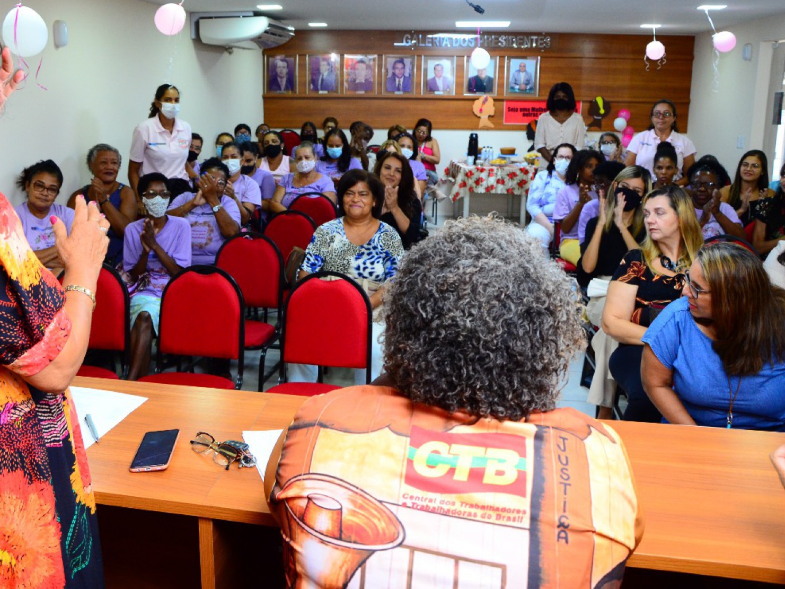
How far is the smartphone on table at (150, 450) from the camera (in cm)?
176.9
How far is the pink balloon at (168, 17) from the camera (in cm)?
546.9
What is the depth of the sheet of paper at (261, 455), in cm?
183.1
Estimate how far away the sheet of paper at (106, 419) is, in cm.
207.4
